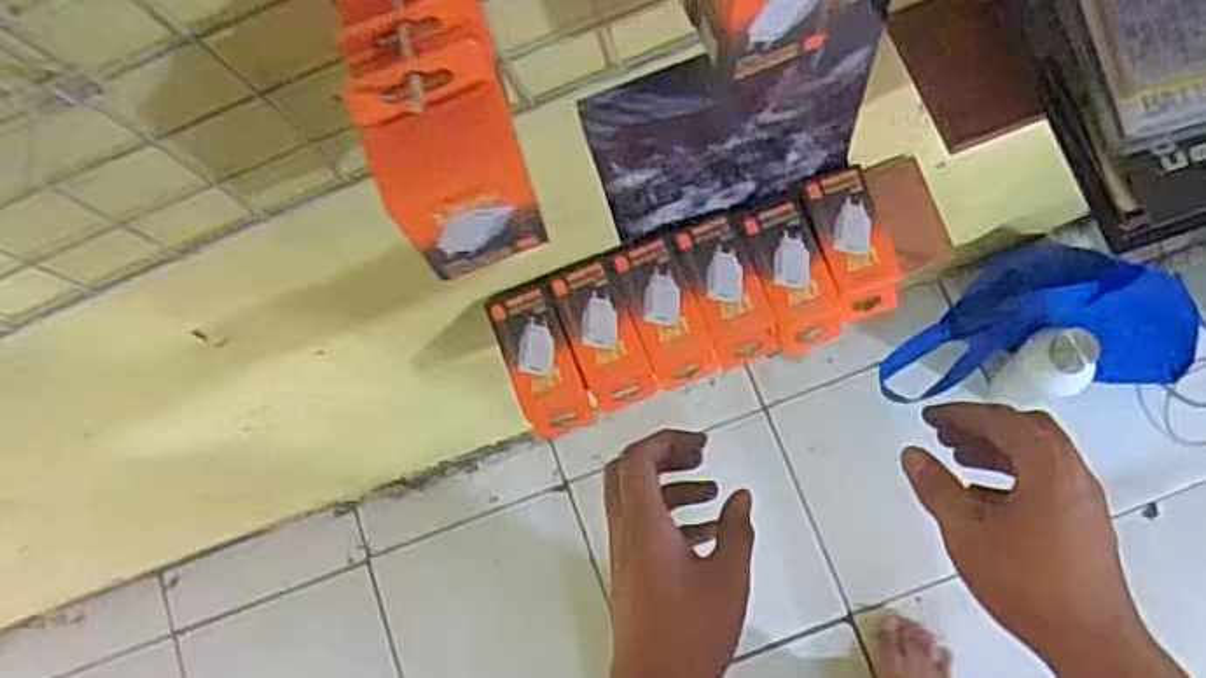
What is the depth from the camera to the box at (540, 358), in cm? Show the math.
Edge pixels: (510, 289), (568, 432)
Real size across the line of sight ≈ 13.1 cm
Size in pixels = sqrt((568 - 510)^2 + (432 - 289)^2) = 154 px
Focal length ≈ 990 px
Depth = focal length * real size / size in pixels = 990 * 13.1 / 154 = 84.2 cm
